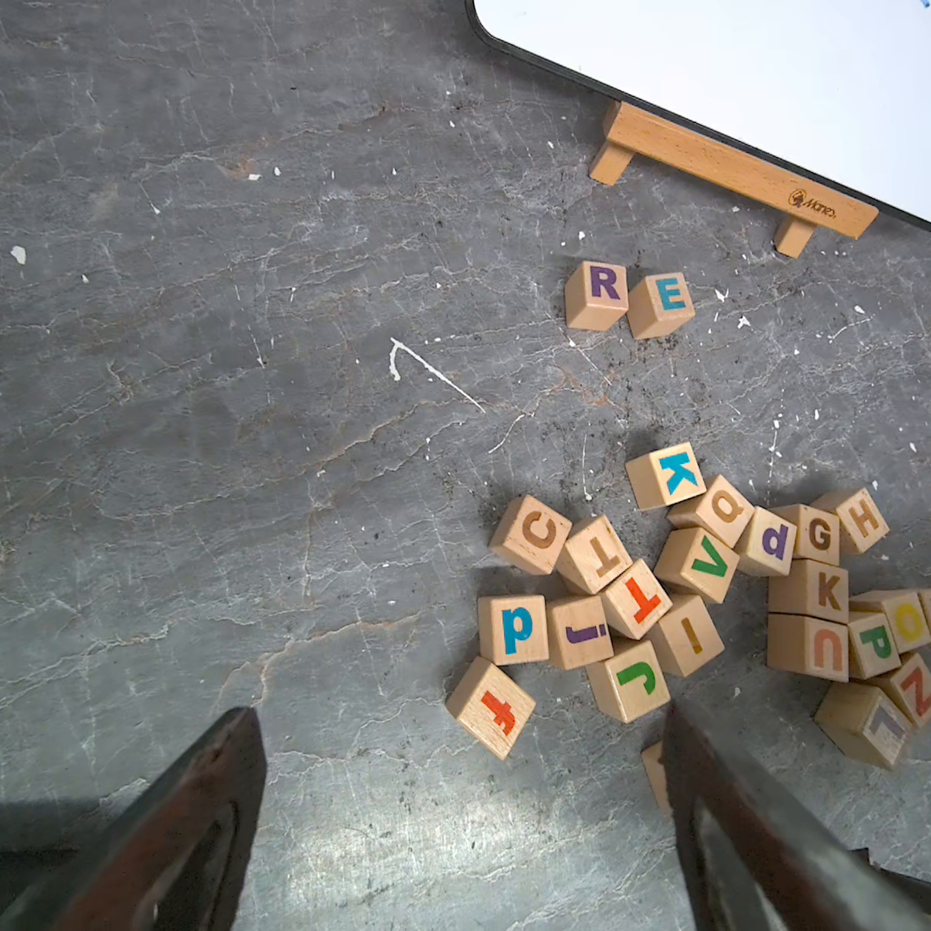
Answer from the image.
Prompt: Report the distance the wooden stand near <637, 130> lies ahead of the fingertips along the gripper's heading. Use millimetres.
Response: 310 millimetres

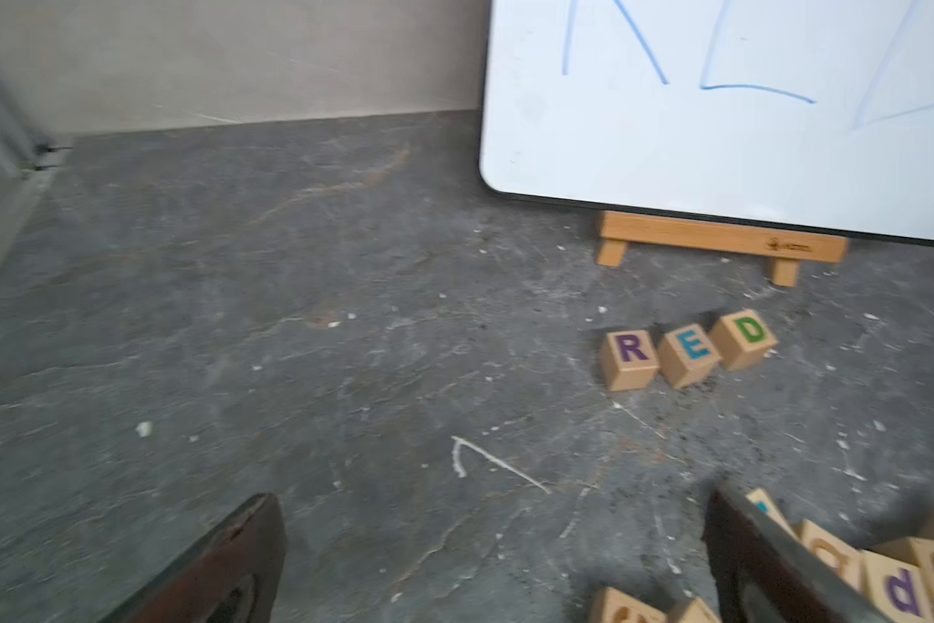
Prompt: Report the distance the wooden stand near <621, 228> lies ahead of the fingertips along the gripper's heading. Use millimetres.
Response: 266 millimetres

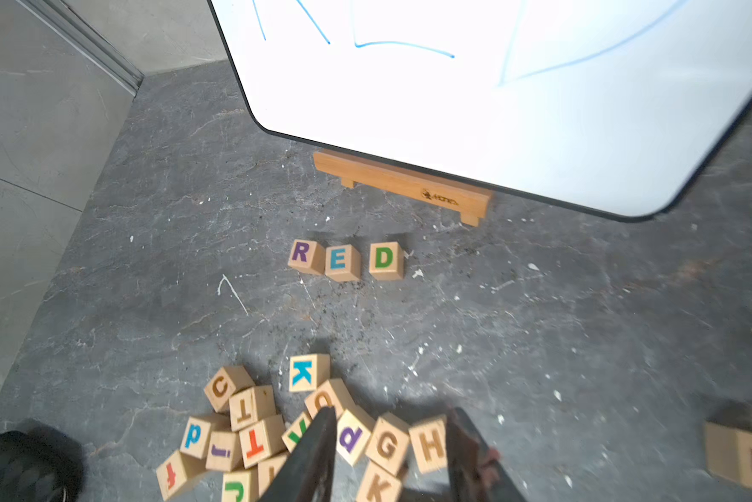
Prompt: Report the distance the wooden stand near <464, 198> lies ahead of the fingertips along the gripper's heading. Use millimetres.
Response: 185 millimetres

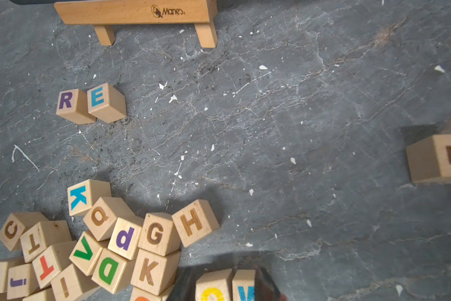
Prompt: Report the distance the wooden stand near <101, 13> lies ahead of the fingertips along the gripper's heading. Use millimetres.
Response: 195 millimetres

